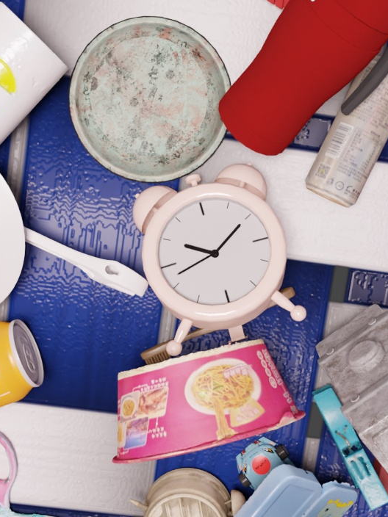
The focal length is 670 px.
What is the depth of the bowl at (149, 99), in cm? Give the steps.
Edges: (149, 16), (149, 182)
Physical span ≈ 15.6 cm
Span in the image = 182 − 16 = 166 px
Depth = focal length × physical span / span in the image = 670 × 15.6 / 166 = 63.0 cm
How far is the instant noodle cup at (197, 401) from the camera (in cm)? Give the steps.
Edges: (113, 460), (304, 413)
Physical span ≈ 17.9 cm
Span in the image = √((304 − 113)² + (460 − 413)²) = 197 px
Depth = focal length × physical span / span in the image = 670 × 17.9 / 197 = 60.9 cm
